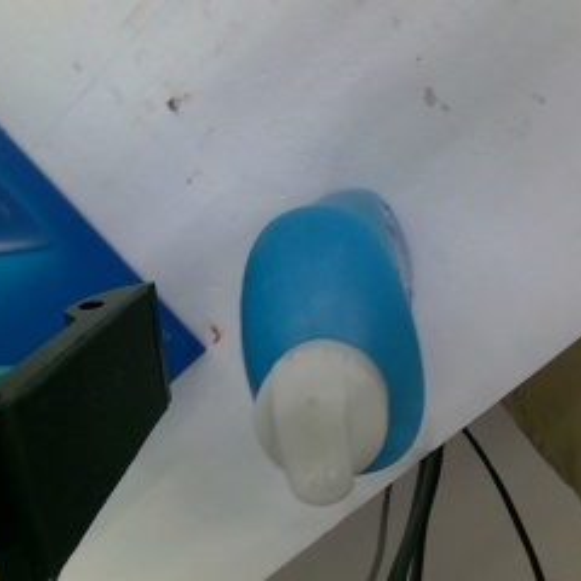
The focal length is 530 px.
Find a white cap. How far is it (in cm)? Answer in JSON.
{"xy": [320, 405], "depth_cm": 12.0}
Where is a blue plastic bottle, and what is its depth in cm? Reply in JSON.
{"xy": [330, 337], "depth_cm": 13.8}
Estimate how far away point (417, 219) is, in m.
0.304
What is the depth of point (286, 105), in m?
0.294
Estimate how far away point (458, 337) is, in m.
0.318
